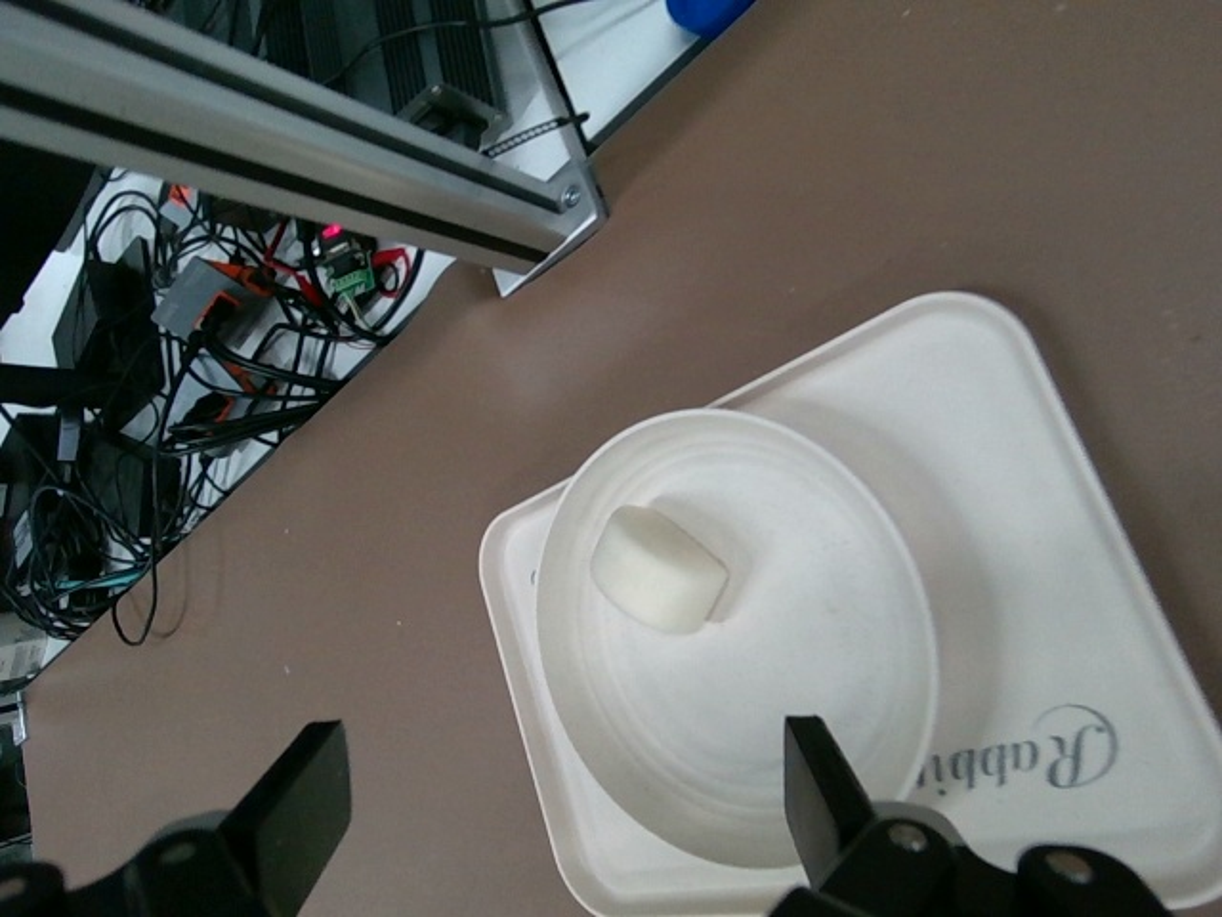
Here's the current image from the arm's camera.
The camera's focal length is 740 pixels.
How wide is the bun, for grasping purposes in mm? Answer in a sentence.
It measures about 61 mm.
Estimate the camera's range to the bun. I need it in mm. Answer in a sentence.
I'd say 327 mm.
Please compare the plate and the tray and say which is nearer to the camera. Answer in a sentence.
It's the tray.
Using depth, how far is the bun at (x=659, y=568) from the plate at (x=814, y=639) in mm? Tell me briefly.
Close to 74 mm.
